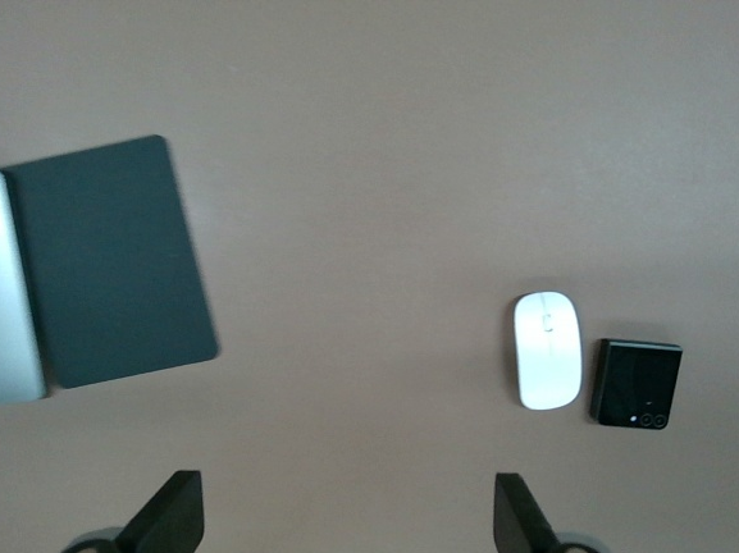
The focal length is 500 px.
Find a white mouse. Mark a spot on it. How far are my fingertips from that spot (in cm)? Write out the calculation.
Where the fingertips would meet: pixel (348, 500), depth ~ 16.4 cm
White mouse: pixel (547, 332), depth ~ 45.2 cm
Ahead = object depth - fingertip depth = 45.2 - 16.4 = 28.8 cm
Right of the fingertips ~ 16.3 cm
Down from the fingertips ~ -4.5 cm
Total distance = sqrt(ahead**2 + right**2 + down**2) = sqrt(28.8**2 + 16.3**2 + (-4.5)**2) = 33.4 cm
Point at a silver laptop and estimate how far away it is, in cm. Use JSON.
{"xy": [4, 368], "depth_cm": 45.2}
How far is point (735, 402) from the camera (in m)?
0.49
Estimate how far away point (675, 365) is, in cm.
46.9
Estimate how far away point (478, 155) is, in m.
0.45
